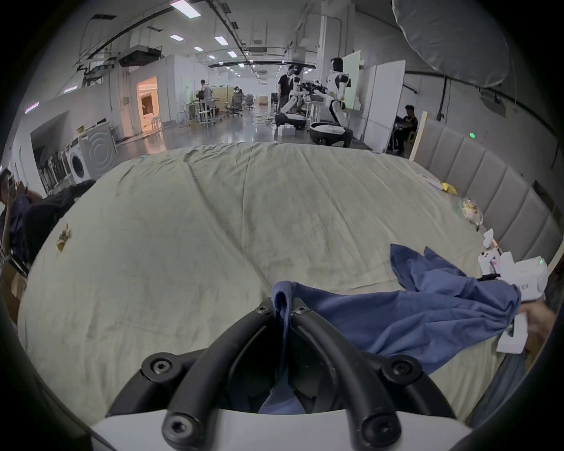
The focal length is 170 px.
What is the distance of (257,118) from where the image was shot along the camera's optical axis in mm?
4587

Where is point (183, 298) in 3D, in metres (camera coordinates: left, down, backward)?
(0.141, 0.103, -0.199)

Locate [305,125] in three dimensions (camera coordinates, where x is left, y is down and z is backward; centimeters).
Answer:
(-54.9, -236.6, -344.8)

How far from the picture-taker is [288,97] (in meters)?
3.098

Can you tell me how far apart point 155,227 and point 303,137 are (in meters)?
3.185

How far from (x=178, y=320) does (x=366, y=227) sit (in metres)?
0.389

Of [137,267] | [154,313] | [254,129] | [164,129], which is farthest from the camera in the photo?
[164,129]

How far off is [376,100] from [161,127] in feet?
22.168

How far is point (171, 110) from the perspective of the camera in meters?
4.380

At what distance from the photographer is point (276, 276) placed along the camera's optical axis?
9.57 inches

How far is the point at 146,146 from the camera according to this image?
9.764 feet

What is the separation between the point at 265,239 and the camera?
29.7cm

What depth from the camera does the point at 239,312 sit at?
0.642 feet

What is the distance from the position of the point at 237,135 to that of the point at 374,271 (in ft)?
11.915

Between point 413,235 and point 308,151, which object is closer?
point 413,235

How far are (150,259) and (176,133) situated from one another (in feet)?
16.694

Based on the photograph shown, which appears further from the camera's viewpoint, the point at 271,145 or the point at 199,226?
the point at 271,145

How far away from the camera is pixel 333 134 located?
7.695 feet

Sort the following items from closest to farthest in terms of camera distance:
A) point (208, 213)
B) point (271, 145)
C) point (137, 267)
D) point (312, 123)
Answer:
1. point (137, 267)
2. point (208, 213)
3. point (271, 145)
4. point (312, 123)

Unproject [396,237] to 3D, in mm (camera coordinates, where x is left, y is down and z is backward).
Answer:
(-261, 27, -324)

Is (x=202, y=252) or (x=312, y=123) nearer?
(x=202, y=252)

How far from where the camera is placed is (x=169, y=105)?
4220mm

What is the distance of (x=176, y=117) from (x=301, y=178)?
7029 millimetres
